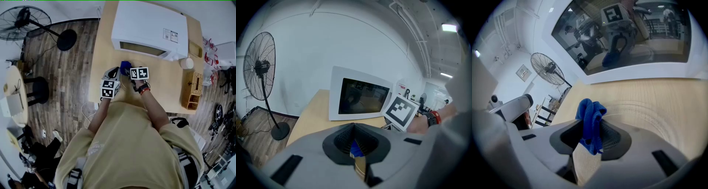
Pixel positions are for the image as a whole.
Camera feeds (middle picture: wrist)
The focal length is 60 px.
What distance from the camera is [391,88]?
29.3 centimetres

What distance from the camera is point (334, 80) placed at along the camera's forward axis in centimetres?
18.9

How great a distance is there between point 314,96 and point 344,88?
432mm

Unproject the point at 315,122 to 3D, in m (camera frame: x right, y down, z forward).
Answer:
(-0.188, 0.134, 0.223)

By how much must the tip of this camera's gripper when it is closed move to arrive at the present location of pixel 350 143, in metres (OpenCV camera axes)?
(-0.015, 0.039, -0.024)

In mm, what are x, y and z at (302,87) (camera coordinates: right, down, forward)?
(-860, -126, 733)

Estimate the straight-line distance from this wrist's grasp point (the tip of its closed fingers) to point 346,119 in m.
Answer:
0.185

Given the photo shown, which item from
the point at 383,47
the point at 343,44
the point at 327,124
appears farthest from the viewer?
the point at 383,47

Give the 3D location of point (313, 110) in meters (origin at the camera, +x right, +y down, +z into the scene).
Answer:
(-0.246, 0.097, 0.294)

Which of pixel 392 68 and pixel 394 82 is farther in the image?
pixel 394 82

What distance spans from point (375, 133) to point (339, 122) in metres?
0.247

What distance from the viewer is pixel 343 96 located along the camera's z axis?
0.737ft

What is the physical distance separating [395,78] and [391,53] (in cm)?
64.3

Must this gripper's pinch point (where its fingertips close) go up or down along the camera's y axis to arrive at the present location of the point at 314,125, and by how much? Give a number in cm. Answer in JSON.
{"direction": "down", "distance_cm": 8.6}

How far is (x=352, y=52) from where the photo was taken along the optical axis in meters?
0.795

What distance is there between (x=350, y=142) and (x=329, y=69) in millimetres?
938

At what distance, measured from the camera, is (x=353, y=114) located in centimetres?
27.9

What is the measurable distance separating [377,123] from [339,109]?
0.248m

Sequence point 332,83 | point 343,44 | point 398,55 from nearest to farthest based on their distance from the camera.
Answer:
point 332,83, point 343,44, point 398,55

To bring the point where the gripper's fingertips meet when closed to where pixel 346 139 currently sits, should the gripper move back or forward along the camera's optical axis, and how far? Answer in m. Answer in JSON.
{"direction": "back", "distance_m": 0.034}

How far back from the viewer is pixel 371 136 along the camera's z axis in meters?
0.062

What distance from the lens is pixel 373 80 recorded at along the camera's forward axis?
234 mm

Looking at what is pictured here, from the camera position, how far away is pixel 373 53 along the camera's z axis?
904mm

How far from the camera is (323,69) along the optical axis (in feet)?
2.482

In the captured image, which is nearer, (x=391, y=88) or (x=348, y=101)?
(x=348, y=101)

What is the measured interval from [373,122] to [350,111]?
172mm

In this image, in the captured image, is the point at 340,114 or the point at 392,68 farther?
the point at 392,68
